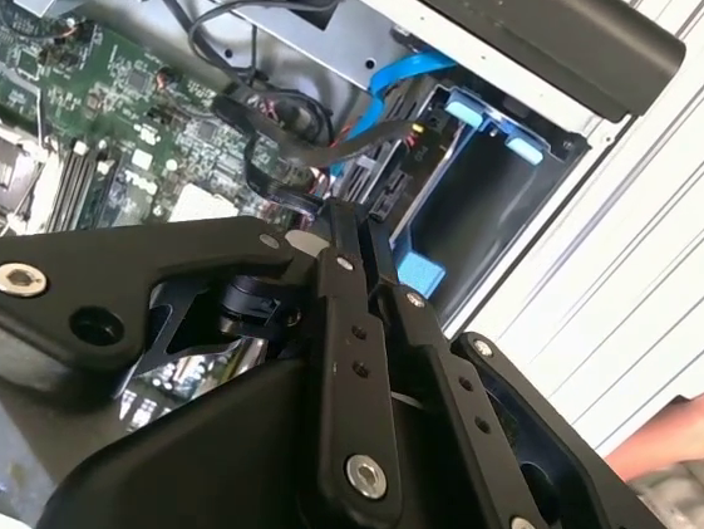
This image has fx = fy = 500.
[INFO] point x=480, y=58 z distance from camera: 19 cm
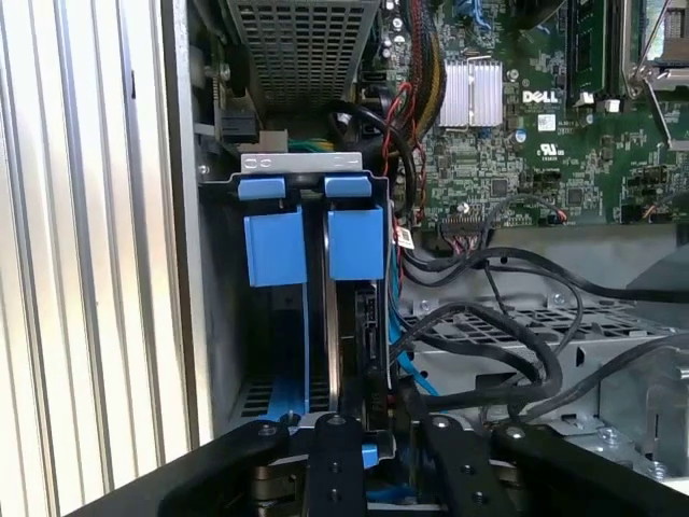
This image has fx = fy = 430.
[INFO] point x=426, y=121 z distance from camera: 24 cm
